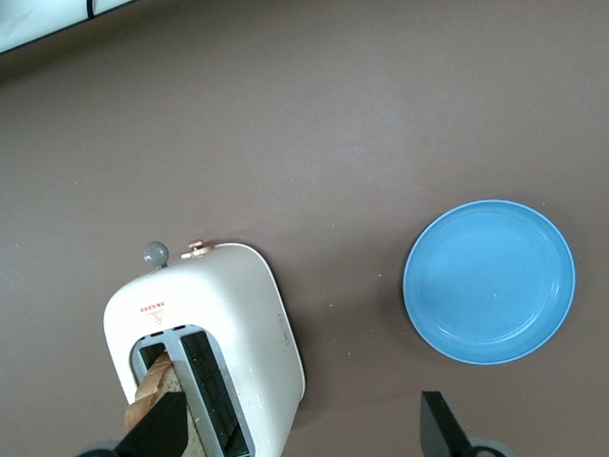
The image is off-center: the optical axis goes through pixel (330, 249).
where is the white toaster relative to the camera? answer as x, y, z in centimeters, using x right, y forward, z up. (-8.9, 35.1, -6.1)
